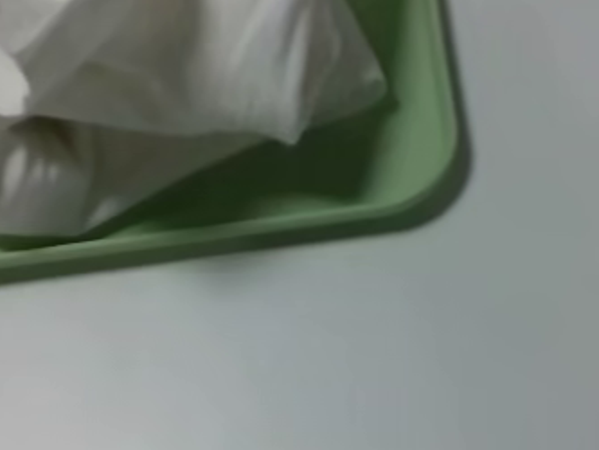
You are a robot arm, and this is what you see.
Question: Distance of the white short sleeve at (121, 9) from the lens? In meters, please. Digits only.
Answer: 0.329

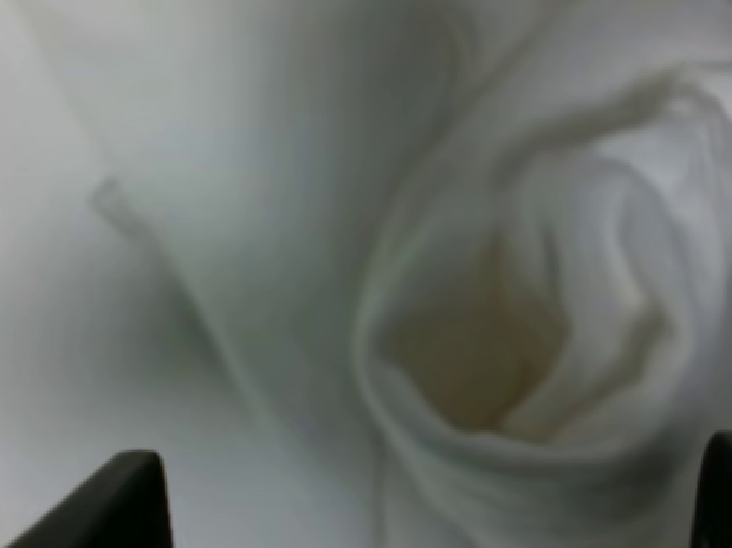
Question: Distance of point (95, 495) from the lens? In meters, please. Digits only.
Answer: 0.109

